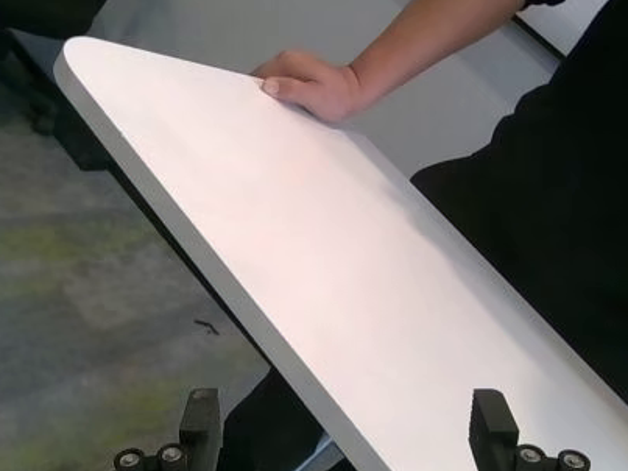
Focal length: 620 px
how far away is the spot at pixel x=80, y=400 from the camera in this shot
(Unit: mm) Roughly is fine. Return JSON.
=> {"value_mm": 1184}
depth from camera for the spot at pixel x=234, y=106
(Unit: mm) Roughly is fine. Return JSON.
=> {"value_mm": 508}
Estimate how far from the lens the spot at pixel x=35, y=361 is. (Unit: mm) Roughly is fine. Return JSON.
=> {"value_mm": 1179}
what depth is the spot at pixel x=22, y=382 at
(Unit: mm) Roughly is fine. Return JSON.
=> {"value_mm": 1128}
